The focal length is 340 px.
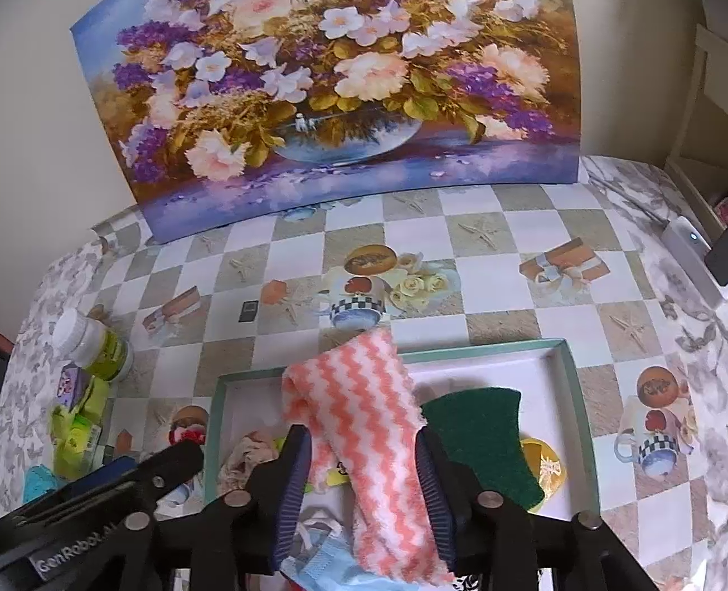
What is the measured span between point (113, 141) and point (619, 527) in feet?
2.294

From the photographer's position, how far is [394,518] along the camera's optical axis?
0.165 m

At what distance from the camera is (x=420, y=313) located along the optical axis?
30.5 centimetres

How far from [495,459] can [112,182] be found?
0.698 metres

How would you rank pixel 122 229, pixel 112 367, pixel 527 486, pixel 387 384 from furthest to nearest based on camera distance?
pixel 122 229 > pixel 112 367 > pixel 387 384 > pixel 527 486

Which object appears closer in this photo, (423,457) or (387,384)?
(423,457)

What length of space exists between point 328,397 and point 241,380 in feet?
0.375

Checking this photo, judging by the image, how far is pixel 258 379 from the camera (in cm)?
27.8

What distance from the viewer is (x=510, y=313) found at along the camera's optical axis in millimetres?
288

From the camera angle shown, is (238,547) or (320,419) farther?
(320,419)

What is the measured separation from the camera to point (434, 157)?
1.221ft

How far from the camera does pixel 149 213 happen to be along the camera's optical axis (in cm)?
42.2

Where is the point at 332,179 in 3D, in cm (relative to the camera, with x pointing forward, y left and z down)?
(39.6, 3.7, -14.1)

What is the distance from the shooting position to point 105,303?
1.389 feet

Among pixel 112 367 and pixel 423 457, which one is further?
pixel 112 367

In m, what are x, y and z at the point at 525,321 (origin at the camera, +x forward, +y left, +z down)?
(0.282, -0.144, 0.019)

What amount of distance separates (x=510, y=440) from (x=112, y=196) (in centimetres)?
71.5

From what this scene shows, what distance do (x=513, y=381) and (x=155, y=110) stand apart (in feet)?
1.626

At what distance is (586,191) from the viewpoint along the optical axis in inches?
14.04

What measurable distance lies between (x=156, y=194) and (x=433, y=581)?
1.709 ft

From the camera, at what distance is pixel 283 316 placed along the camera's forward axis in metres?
0.334

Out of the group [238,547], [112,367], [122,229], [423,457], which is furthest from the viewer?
[122,229]

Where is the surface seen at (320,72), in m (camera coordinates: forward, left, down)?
(0.314, 0.045, -0.246)
